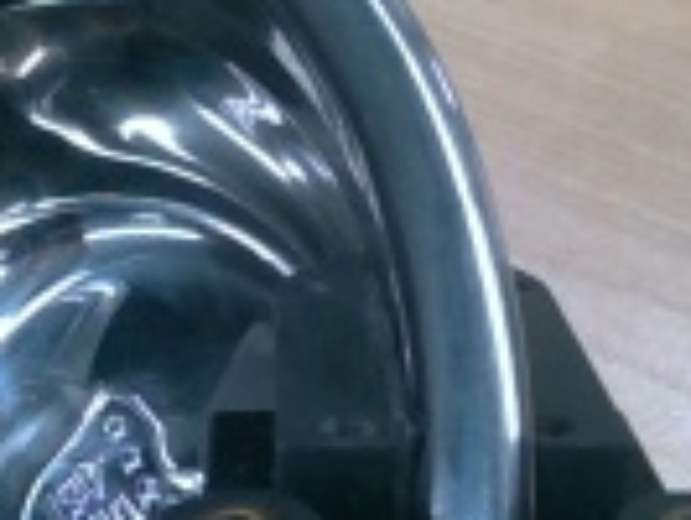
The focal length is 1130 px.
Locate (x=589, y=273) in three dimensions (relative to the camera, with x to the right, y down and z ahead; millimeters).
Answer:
(38, 2, 180)

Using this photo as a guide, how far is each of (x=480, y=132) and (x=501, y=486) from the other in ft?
0.457

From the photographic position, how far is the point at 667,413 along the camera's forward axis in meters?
0.165

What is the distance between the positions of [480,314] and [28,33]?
74mm

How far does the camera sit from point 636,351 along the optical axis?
0.562 feet

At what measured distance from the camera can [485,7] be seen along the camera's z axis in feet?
0.710

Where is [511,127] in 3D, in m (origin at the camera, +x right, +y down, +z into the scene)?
(0.029, -0.023, 0.200)

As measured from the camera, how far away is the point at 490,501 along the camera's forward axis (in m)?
0.069

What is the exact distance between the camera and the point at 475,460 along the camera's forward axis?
0.070 metres

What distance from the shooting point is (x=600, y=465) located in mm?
74

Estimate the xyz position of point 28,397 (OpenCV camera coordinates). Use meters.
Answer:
(-0.039, 0.017, 0.136)

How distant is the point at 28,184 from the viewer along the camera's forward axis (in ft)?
0.445

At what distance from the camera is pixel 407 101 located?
0.256 ft

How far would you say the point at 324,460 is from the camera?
0.230ft
